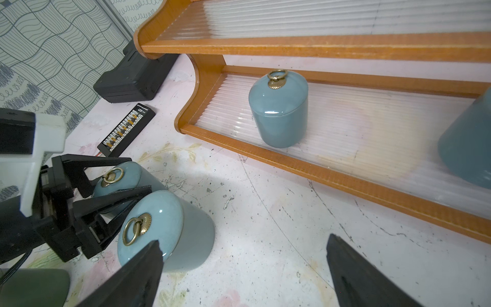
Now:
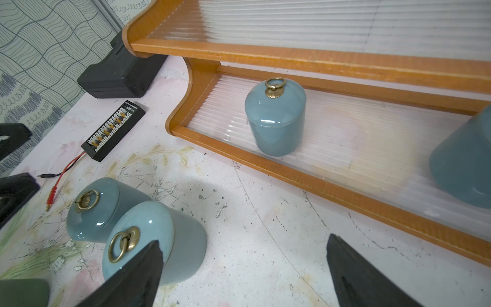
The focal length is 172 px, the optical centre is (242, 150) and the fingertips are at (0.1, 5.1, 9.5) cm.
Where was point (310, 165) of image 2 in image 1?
[315, 156]
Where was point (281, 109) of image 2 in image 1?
[284, 100]
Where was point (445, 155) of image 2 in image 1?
[452, 137]
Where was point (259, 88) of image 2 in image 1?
[262, 81]
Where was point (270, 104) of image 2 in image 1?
[273, 94]
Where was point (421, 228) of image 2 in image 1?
[431, 212]
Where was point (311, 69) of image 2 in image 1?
[309, 54]
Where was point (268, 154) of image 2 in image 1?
[273, 146]
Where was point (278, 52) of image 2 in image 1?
[278, 41]
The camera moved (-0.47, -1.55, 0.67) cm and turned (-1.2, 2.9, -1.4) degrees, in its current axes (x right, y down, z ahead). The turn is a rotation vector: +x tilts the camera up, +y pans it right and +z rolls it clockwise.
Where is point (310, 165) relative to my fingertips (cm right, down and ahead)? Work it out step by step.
Match in image 1: (315, 156)
Lens distortion: small
With the camera's turn undone = (315, 156) rotated by (1.2, -2.9, 1.4) degrees = (305, 154)
Parallax in y = 154 − 165 = -11 px
Pixels from centre = 154 − 150 = 4 px
Depth = (focal length × move down − pixels from centre × move ahead) / parallax = (172 × (-1.55) − 4 × 0.67) / (-11) = (-266.6 − 2.68) / (-11) = -269.28 / (-11) = 24.5 cm
Right of the camera = (x − centre x) × depth / focal length = (310 − 242) × 24.5 / 172 = 9.7 cm
Down from the camera = (y − centre y) × depth / focal length = (165 − 150) × 24.5 / 172 = 2.1 cm
Offset = (right, down, depth) − fingertips = (9.7, 2.1, 24.5) − (0.1, 5.1, 9.5) = (9.6, -3.0, 15.0) cm
If I closed now, would that point be between the fingertips? no
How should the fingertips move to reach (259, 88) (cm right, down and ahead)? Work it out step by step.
Match in image 1: (262, 81)
Lens distortion: small, but non-square pixels can throw off triangulation
Estimated depth ≈ 21.5 cm
Right of the camera ≈ 2.1 cm
Down from the camera ≈ -7.2 cm
Offset = (right, down, depth) − fingertips = (2.1, -7.2, 21.5) − (0.1, 5.1, 9.5) = (2.0, -12.3, 12.0) cm
If I closed now, would that point be between the fingertips? no
